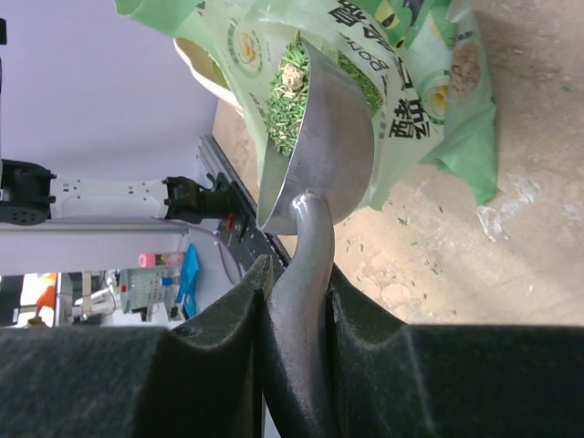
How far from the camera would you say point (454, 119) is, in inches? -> Looking through the camera, point (454, 119) is about 11.1 inches away.
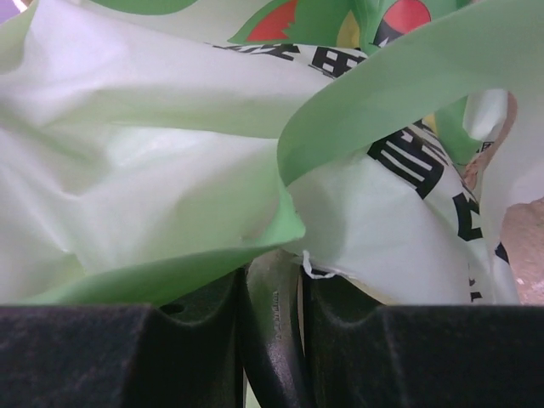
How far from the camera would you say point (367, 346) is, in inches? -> Looking through the camera, point (367, 346) is about 1.3 inches away.
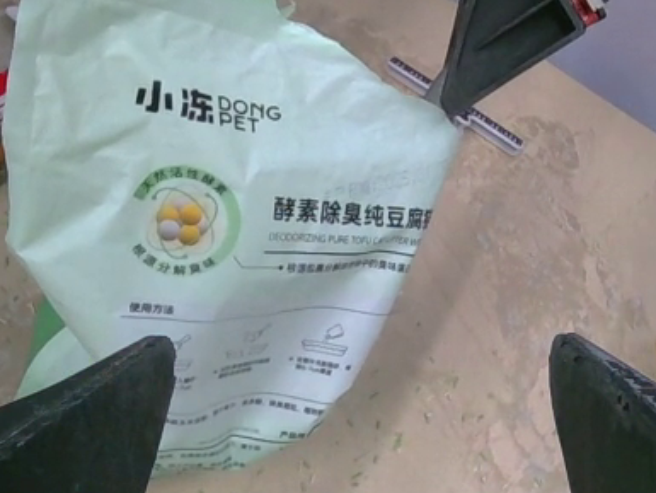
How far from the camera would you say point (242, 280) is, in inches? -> Looking through the camera, point (242, 280) is about 12.1 inches away.
